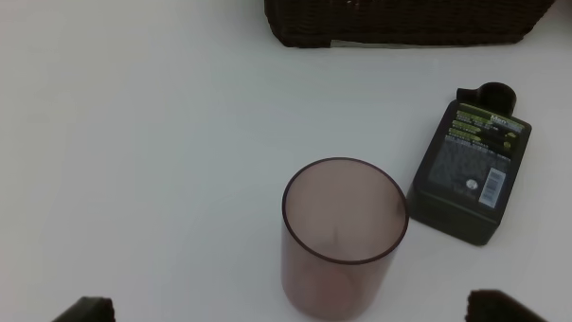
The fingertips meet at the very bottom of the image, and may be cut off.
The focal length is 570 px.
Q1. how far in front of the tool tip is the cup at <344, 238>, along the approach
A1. About 217 mm

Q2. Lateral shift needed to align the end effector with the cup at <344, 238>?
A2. Right 43 mm

